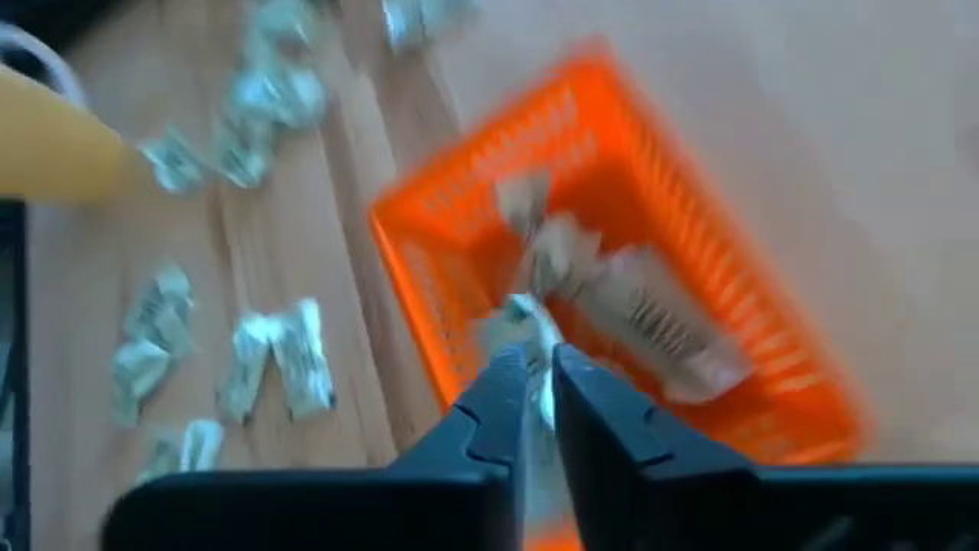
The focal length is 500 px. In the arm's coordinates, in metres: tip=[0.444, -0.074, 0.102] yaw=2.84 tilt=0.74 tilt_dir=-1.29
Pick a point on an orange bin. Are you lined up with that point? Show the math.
Orange bin: at (583, 129)
Spot straight below the gripper: (640, 378)
Gap right in the image ≈ -0.012 m
Gap up in the image ≈ 0.101 m
Image right, in the arm's axes = (cos(yaw), sin(yaw)) = (cos(2.84), sin(2.84)) = (-0.955, 0.297)
Image up, in the arm's axes = (-sin(yaw), cos(yaw)) = (-0.297, -0.955)
Move = gap right × image right + gap up × image up = -0.012 × (-0.955, 0.297) + 0.101 × (-0.297, -0.955) = (-0.019, -0.100) m
Goal = tip + move = (0.444, -0.074) + (-0.019, -0.100) = (0.425, -0.174) m
Distance to move = √((-0.019)² + (-0.100)²) = 0.102 m
Lined up (within 0.02 m)? 0.102 ≥ 0.02, so no
